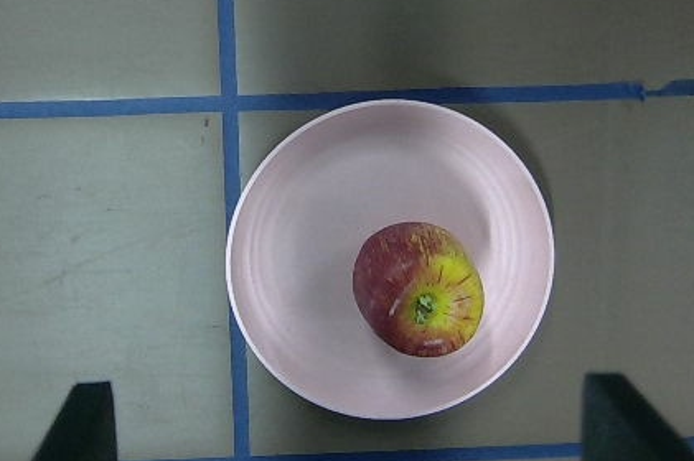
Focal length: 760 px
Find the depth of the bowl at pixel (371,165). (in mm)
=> about 470 millimetres
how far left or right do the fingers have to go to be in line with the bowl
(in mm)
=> right 42 millimetres
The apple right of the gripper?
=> yes
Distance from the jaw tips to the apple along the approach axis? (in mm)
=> about 247 millimetres
